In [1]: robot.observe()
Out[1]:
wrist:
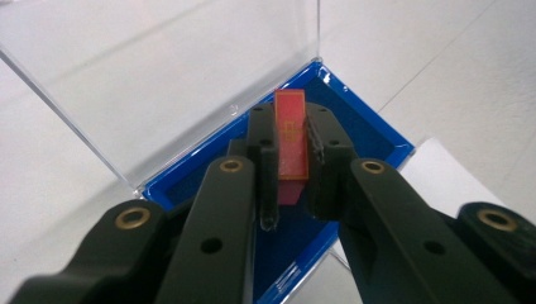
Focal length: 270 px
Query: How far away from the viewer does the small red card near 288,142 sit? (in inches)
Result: Approximately 4.1 inches.
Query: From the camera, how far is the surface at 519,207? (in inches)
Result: Approximately 6.9 inches.
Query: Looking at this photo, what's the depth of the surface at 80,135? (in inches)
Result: Approximately 6.0 inches.
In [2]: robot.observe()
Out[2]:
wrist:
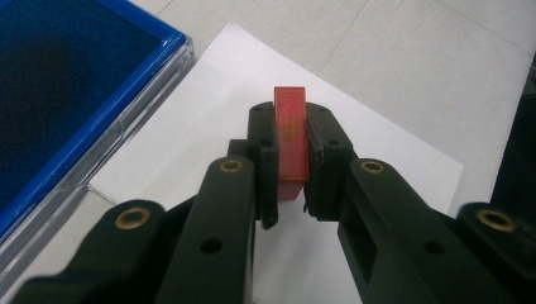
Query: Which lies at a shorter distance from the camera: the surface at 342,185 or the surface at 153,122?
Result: The surface at 342,185.
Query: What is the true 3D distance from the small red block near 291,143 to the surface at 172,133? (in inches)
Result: Approximately 2.3 inches.
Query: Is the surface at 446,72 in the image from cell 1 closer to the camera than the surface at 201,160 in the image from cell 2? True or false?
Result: False.
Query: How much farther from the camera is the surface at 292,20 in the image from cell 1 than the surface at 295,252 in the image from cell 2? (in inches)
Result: 3.8 inches.
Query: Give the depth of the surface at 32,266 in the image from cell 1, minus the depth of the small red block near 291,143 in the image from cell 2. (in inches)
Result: 0.9 inches.
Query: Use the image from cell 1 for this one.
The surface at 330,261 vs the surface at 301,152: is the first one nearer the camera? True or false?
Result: False.
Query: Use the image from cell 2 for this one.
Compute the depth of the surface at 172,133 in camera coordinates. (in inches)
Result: Approximately 5.0 inches.
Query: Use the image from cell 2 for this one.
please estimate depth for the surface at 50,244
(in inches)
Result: Approximately 4.3 inches.
